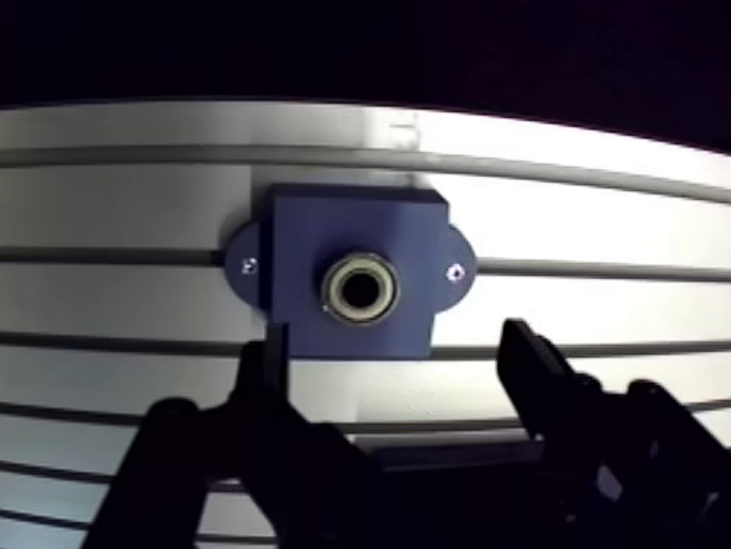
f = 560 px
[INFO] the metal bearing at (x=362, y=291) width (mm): 33
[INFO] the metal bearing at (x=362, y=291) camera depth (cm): 24.1
